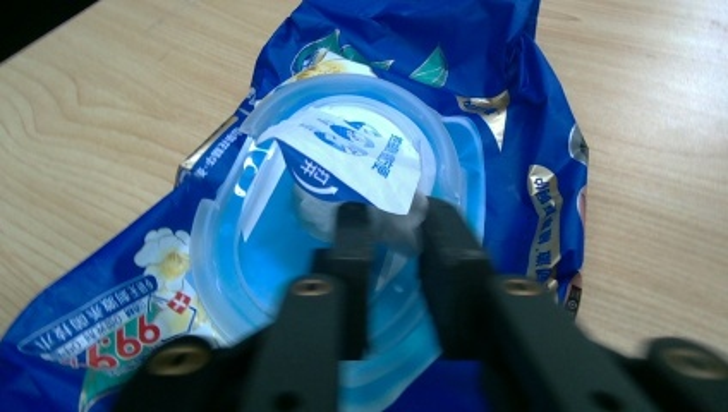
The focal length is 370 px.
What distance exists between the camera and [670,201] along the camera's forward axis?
129 millimetres

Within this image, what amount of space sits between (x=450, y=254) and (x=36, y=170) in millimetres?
212

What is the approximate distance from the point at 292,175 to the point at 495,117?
0.241 ft

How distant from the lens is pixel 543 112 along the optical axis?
104mm

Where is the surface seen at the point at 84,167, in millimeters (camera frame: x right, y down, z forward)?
(-135, -19, 180)

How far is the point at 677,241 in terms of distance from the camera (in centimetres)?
12.1

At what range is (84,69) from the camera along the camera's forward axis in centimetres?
22.7

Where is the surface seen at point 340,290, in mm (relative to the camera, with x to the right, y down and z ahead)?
(-4, 15, 68)

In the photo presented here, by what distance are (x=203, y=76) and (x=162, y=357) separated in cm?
18.6

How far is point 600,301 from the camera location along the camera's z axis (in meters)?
0.115

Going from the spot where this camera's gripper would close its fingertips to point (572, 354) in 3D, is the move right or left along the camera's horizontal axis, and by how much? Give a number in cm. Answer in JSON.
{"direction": "right", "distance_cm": 2.1}

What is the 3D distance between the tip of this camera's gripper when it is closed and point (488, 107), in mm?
57

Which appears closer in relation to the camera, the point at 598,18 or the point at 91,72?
the point at 598,18

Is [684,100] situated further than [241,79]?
No

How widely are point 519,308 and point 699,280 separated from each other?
9.3 cm

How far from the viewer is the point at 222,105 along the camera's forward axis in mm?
189

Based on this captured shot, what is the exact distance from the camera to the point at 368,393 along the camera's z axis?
82 millimetres

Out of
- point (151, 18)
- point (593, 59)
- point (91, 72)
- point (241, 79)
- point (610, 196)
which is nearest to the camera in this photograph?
point (610, 196)

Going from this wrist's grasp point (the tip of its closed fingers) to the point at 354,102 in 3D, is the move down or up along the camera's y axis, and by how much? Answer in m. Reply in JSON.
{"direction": "up", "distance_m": 0.037}

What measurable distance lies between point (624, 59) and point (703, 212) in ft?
0.266

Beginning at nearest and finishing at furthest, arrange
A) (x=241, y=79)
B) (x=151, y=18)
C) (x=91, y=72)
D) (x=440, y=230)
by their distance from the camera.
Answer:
(x=440, y=230) < (x=241, y=79) < (x=91, y=72) < (x=151, y=18)

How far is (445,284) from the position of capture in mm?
74

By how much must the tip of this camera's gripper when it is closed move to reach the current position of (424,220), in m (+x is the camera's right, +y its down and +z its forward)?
(0.006, -0.003, -0.023)

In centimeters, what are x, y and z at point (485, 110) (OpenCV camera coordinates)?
(4.2, -3.3, 12.9)

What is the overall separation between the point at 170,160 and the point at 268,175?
10.2 cm

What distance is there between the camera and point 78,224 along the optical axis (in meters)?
0.162

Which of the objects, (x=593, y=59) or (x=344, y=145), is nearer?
(x=344, y=145)
